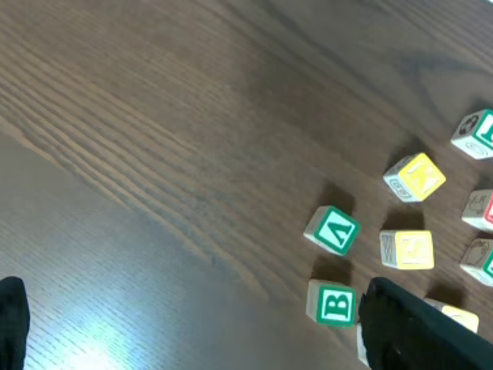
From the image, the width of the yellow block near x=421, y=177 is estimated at 2.9 centimeters.
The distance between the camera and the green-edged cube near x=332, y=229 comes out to 34.5 centimeters.
